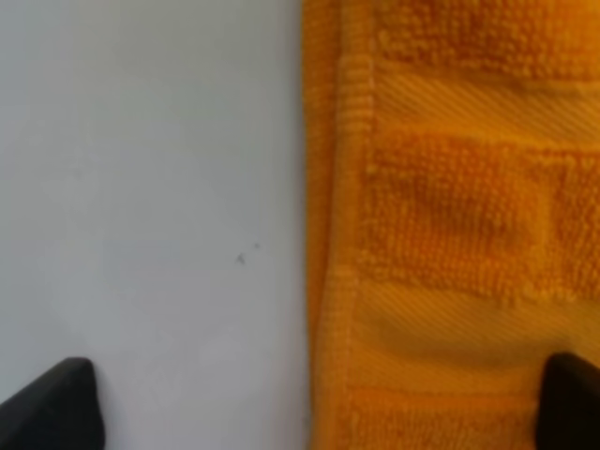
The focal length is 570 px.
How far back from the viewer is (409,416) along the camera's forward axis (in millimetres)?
116

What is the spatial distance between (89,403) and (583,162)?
10.1 centimetres

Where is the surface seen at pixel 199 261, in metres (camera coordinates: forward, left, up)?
(0.111, 0.020, -0.007)

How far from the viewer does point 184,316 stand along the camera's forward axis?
116 millimetres

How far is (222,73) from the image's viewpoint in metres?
0.10

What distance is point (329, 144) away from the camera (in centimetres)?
10.0

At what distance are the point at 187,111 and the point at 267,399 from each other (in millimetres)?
64

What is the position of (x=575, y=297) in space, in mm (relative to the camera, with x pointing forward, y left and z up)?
(106, -50, -13)

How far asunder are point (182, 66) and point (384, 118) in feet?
0.12

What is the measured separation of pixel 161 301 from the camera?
0.376 feet

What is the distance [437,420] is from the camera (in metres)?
0.12

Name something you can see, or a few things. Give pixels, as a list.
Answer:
- flat woven band [468,102]

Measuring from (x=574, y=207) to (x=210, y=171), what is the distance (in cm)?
6.4

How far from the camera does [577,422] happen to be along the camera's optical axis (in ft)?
0.34

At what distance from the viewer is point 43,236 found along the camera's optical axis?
0.11 meters
